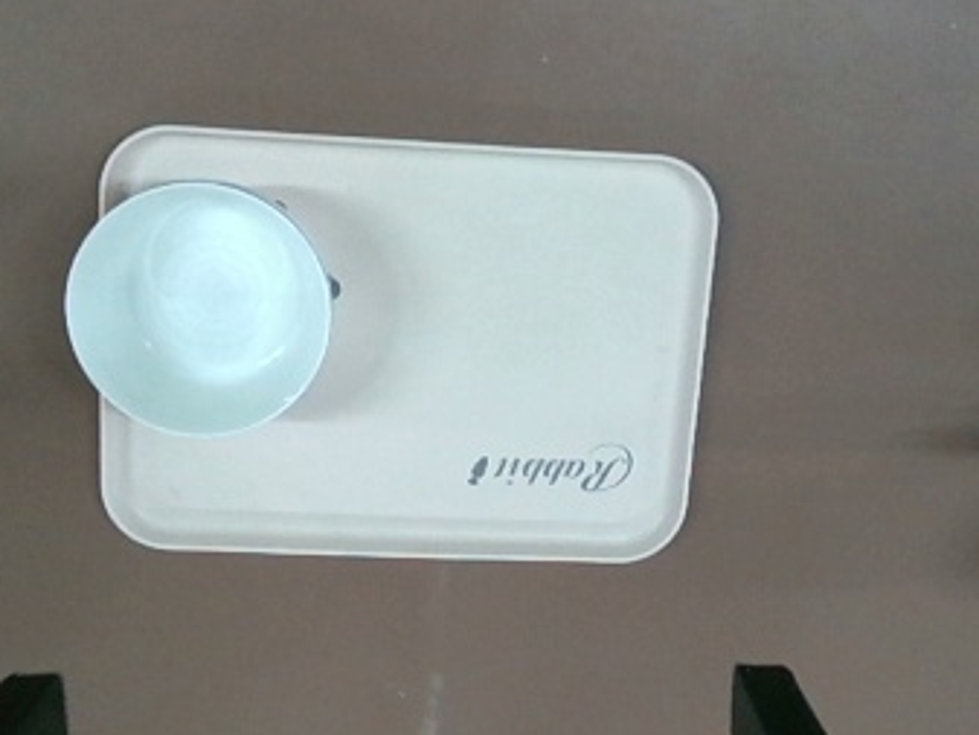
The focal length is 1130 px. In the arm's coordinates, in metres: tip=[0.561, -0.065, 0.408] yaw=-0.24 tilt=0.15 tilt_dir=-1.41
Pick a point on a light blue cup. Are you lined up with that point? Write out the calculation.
Light blue cup: pixel (198, 289)
Spot straight below the gripper: (407, 205)
Error right in the picture ≈ -0.103 m
Error up in the picture ≈ -0.034 m
Picture right, in the arm's axes = (cos(yaw), sin(yaw)) = (cos(-0.24), sin(-0.24)) = (0.971, -0.238)
Picture up, in the arm's axes = (-sin(yaw), cos(yaw)) = (0.238, 0.971)
Move = error right * picture right + error up * picture up = -0.103 * (0.971, -0.238) + (-0.034) * (0.238, 0.971) = (-0.108, -0.009) m
Target = tip + move = (0.561, -0.065) + (-0.108, -0.009) = (0.453, -0.074) m
Distance to move = sqrt((-0.108)^2 + (-0.009)^2) = 0.108 m
Lined up (within 0.02 m)? 0.108 >= 0.02, so no
